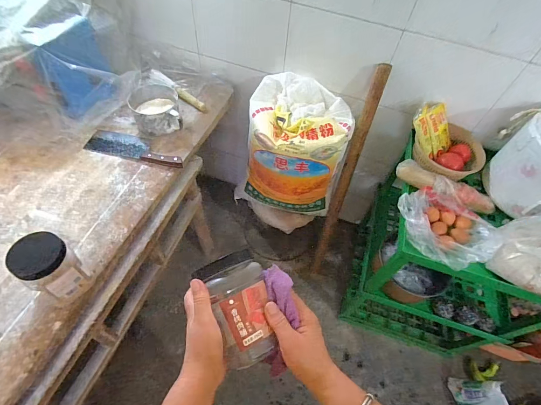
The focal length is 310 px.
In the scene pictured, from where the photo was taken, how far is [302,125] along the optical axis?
100.1 centimetres

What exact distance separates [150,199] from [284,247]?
0.85 m

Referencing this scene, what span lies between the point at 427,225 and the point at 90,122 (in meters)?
1.01

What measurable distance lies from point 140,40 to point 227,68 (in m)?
0.32

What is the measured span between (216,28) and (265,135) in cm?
45.6

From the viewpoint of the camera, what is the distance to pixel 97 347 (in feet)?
2.71

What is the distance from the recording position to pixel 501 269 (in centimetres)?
76.9

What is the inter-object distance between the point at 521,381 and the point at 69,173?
5.773 feet

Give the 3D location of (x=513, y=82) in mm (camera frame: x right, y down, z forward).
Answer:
(672, -331, 857)

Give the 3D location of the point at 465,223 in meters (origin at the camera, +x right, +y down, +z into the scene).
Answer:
(0.531, 0.058, 0.847)

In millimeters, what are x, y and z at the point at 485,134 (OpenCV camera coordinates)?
(680, -215, 980)

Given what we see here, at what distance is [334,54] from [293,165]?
38.5 centimetres

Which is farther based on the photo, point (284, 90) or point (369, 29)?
point (284, 90)

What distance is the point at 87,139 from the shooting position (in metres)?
0.94

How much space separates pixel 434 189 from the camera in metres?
0.87

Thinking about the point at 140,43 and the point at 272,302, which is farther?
the point at 140,43

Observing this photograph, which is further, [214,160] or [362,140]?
[214,160]

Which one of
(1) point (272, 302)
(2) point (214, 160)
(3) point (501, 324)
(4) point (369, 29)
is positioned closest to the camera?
(1) point (272, 302)

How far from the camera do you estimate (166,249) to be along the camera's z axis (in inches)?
39.13

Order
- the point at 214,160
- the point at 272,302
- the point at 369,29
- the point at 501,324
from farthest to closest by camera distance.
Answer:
1. the point at 214,160
2. the point at 501,324
3. the point at 369,29
4. the point at 272,302

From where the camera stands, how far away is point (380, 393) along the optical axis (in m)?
1.28

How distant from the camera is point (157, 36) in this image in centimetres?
111.8

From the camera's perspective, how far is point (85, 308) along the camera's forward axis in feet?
2.30
